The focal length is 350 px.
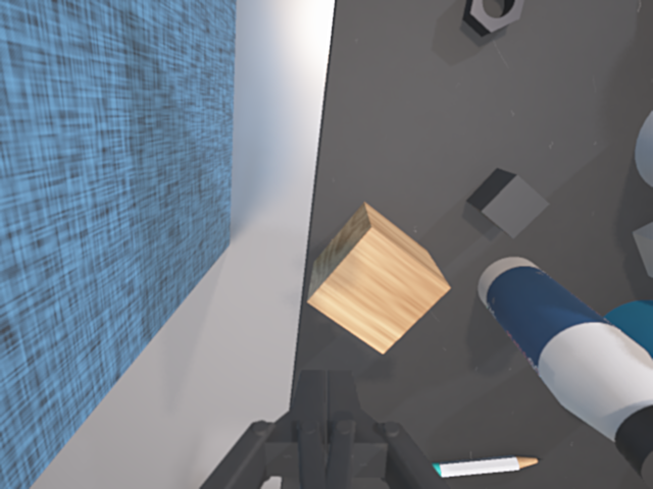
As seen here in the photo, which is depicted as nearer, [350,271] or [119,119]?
[350,271]

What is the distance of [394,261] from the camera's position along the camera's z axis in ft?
0.62

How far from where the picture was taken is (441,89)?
0.685 ft

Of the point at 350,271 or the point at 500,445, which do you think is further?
the point at 500,445

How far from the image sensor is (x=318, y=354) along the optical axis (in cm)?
27.8

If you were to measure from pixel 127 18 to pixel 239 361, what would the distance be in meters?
1.01

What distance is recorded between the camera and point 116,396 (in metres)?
1.26

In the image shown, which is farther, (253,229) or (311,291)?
(253,229)

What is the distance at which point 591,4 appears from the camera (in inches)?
7.56

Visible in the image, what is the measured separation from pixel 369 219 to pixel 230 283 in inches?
37.78

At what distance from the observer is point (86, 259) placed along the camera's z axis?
0.41 m

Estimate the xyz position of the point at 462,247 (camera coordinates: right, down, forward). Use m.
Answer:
(0.094, 0.002, 0.243)

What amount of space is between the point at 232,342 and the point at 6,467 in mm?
839

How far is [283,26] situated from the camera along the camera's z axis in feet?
2.77

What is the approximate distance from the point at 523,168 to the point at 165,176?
0.54 metres

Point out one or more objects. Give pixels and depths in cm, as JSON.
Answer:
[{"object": "bottle", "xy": [576, 356], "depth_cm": 15.7}, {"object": "block", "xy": [507, 202], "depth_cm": 20.4}, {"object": "cube", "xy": [374, 279], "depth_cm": 19.2}, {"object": "nut", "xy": [487, 23], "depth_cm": 18.5}, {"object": "pencil", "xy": [483, 465], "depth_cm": 30.3}]

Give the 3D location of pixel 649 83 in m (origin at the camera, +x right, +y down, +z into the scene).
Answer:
(0.187, -0.094, 0.204)

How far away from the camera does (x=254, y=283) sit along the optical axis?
1.09 meters
